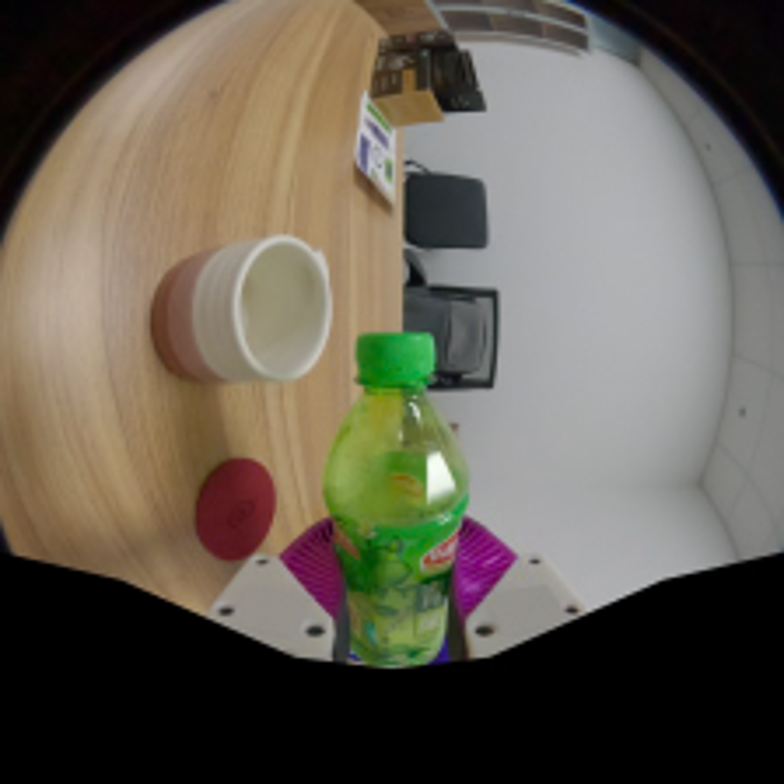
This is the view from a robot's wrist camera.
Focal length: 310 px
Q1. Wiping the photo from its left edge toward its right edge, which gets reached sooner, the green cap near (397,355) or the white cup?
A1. the white cup

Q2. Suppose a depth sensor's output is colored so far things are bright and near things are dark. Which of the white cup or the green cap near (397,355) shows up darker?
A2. the green cap

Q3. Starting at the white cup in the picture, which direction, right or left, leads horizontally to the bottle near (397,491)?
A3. right

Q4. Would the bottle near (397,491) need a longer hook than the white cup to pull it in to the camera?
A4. no

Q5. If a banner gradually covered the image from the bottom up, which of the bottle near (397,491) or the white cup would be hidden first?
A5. the bottle

